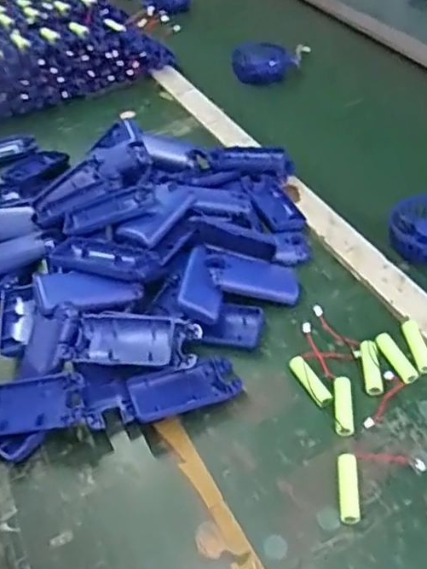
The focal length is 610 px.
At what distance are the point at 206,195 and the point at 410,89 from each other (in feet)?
1.775

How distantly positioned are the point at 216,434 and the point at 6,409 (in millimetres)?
182

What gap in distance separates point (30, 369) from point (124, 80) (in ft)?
1.881

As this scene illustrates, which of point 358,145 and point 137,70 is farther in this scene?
point 358,145

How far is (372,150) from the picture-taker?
1.075 m

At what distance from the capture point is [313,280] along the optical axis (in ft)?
2.047

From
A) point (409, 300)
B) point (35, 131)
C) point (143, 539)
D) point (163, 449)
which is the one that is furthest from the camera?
point (35, 131)

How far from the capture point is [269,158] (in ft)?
2.436

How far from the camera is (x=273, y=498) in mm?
471

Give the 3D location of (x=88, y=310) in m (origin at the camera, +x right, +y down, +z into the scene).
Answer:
(-0.112, 0.023, 0.558)

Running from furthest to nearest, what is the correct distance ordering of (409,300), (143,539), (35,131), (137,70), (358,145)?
(358,145), (137,70), (35,131), (409,300), (143,539)

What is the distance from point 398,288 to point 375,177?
50.6 cm

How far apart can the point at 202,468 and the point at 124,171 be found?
35.8cm

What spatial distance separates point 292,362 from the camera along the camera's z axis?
1.772 feet

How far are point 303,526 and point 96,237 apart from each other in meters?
0.330

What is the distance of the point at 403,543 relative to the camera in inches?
17.07

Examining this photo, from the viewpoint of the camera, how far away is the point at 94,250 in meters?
0.601

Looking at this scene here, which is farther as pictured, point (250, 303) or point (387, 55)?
point (387, 55)

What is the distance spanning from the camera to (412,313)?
57.5 cm

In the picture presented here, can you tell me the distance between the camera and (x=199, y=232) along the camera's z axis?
24.54 inches

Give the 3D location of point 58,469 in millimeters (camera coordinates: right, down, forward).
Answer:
(-127, 153, 515)

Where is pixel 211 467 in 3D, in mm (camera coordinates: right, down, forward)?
(-1, 148, 498)

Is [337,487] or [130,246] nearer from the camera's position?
[337,487]
